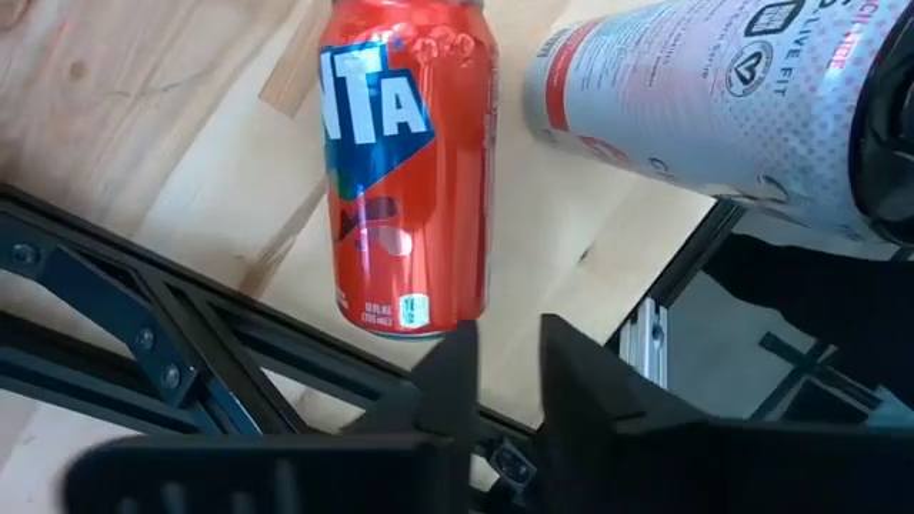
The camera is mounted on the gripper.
Lining my fingers up with the can near (407, 49) takes a sideways move of 0.026 metres left.
Going by the hand-eye camera, the hand must shift toward the can near (407, 49) up.
The forward distance from the fingertips along the tool axis to the can near (407, 49) is 0.053 metres.
